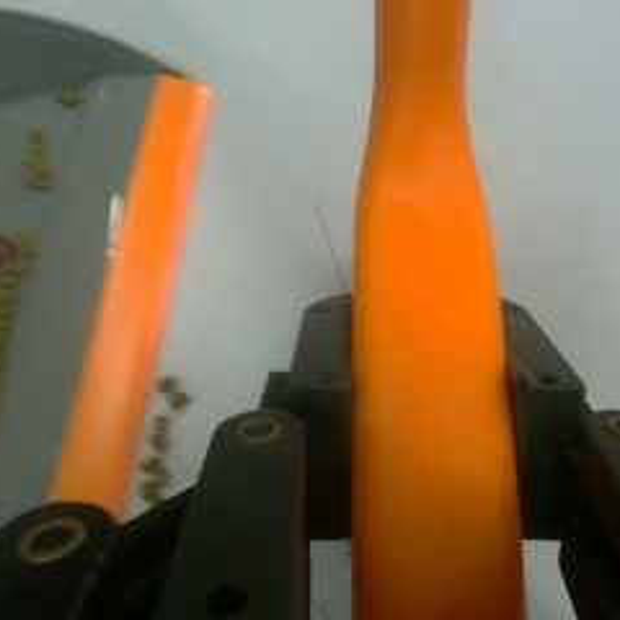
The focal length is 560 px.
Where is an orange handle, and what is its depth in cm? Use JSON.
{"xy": [435, 471], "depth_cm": 7.6}
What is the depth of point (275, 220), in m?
0.17
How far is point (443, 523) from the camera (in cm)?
7.3
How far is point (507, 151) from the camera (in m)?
0.17
